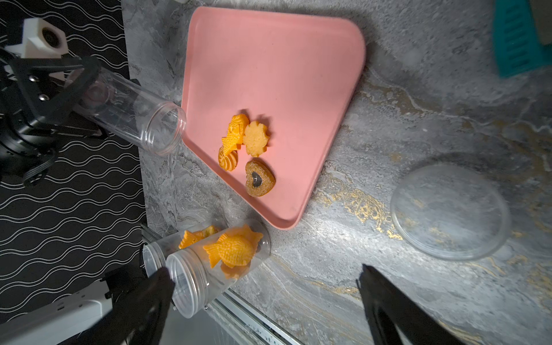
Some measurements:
For the fingers to line up with the pink tray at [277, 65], the hand should shift 9 mm to the right.
The separation between the fingertips and the jar at [202, 282] measures 138 mm.
As shown by the wrist cam, the gripper reaches the pink tray in aim by moving up.
The distance between the lens and the pink tray is 235 mm.
